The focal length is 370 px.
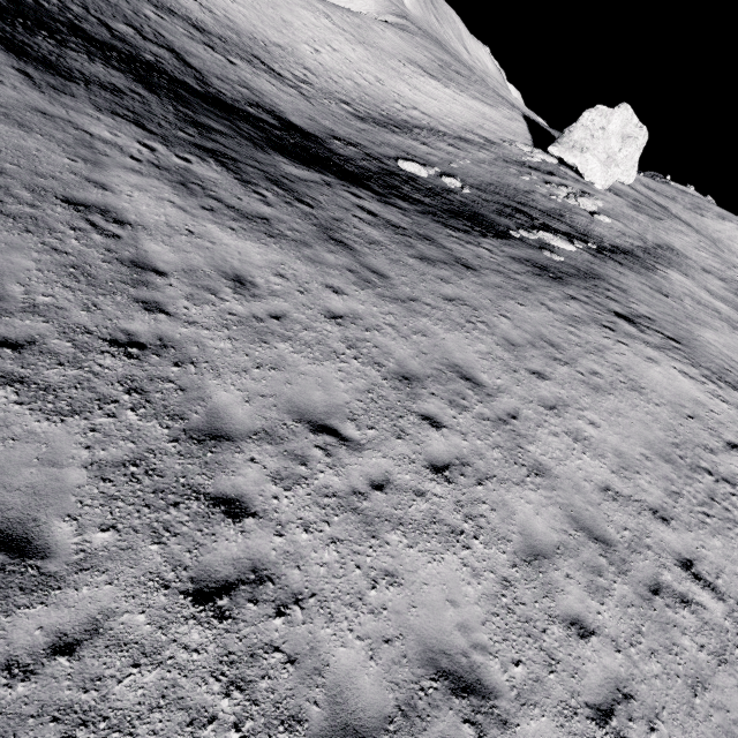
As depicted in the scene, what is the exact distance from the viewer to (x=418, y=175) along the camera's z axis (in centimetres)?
2078

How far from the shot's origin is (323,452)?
629cm

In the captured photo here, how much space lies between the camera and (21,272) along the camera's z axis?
6.15 m

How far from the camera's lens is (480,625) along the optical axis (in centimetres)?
549

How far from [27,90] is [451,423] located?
14053mm

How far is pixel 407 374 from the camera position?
8.31m

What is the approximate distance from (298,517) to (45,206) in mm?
7891

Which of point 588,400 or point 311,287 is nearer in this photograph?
point 311,287

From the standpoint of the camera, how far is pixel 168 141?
37.2 feet

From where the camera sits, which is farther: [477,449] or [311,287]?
[311,287]

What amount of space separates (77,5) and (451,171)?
804 inches

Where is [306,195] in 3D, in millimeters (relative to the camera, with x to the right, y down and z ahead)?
(-2166, -5982, 12719)

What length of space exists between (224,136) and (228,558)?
47.6ft

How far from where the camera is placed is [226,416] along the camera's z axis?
19.8 ft

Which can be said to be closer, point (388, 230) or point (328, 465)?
point (328, 465)

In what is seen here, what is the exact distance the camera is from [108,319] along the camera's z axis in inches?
247

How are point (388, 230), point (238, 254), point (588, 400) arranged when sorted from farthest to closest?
point (388, 230) > point (588, 400) > point (238, 254)

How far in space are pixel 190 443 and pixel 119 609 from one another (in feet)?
6.97

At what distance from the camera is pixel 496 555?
630cm

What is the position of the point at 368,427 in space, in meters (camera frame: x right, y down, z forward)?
(-0.01, 1.10, 6.97)

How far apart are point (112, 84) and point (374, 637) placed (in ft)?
57.4

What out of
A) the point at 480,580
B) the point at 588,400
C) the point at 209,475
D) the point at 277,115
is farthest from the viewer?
the point at 277,115

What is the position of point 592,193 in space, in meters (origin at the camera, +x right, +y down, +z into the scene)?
(19.37, -15.26, 32.03)
